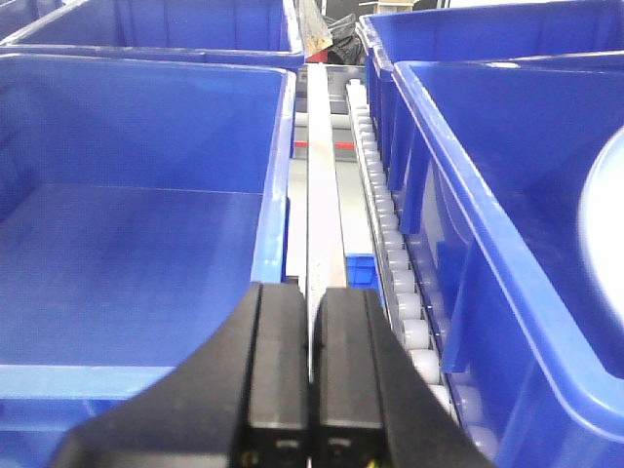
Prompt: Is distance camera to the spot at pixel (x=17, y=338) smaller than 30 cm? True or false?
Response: False.

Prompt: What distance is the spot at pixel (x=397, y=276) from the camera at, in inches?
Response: 19.7

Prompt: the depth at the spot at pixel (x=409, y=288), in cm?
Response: 48.4

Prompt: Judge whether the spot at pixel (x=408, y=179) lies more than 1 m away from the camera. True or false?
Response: False.

